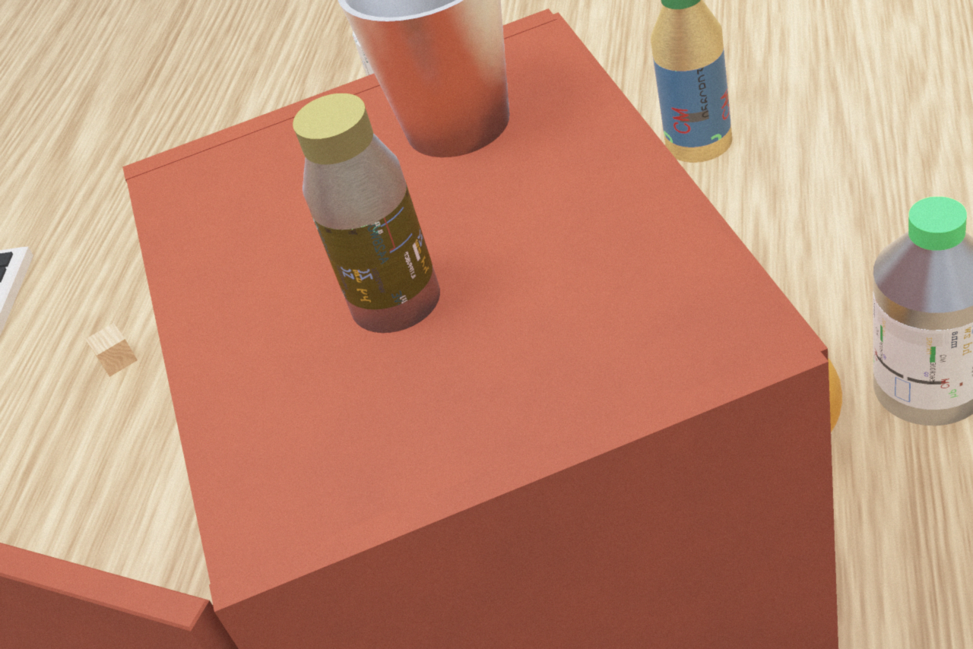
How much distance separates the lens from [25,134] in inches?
48.47

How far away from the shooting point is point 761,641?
0.627m

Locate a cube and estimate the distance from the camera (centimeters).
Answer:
(111, 349), 94.7 centimeters

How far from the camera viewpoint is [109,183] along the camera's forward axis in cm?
114.2

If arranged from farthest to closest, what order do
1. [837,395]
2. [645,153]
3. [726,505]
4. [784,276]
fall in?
[784,276], [837,395], [645,153], [726,505]

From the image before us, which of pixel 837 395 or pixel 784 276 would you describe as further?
pixel 784 276

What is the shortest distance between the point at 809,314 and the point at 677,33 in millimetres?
226

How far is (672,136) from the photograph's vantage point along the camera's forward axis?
984 millimetres

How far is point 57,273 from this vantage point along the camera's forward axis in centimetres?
106.4

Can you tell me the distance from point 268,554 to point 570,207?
8.65 inches

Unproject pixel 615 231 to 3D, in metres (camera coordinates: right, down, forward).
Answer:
(0.059, -0.043, 0.589)

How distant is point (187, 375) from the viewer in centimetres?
58.1

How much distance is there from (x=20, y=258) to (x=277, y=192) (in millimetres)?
489

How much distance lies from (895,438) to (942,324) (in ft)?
0.300

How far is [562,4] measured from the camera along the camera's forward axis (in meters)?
1.194

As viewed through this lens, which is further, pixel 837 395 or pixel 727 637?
pixel 837 395

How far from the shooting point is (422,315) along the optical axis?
1.877 feet

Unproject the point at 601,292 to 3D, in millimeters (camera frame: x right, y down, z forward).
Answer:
(50, -14, 562)
